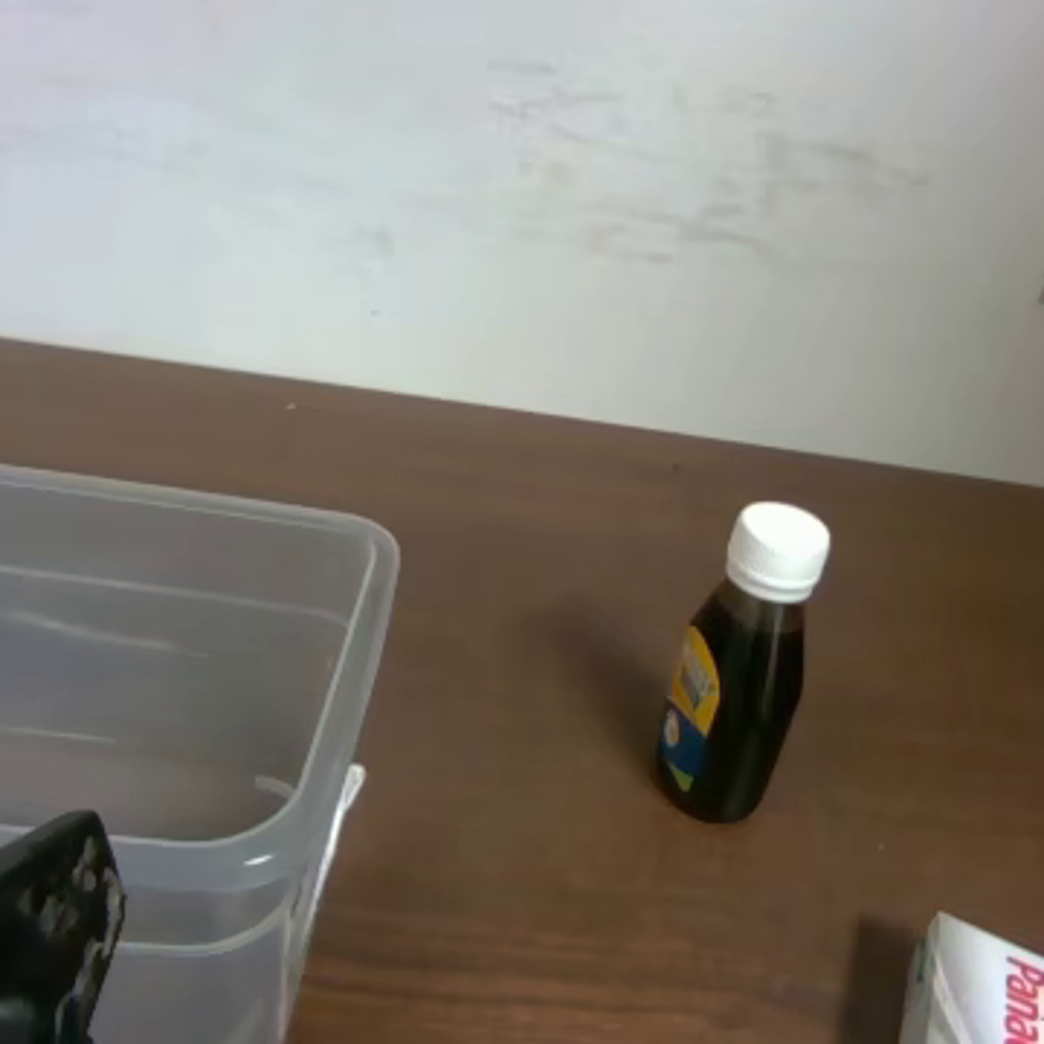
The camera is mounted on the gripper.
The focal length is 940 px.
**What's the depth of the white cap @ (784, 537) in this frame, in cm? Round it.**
29cm

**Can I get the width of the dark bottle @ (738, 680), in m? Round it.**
0.04m

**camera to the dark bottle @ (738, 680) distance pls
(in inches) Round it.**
12in

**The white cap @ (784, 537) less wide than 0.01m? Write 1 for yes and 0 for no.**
0

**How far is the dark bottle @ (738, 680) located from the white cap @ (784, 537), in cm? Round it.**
5cm

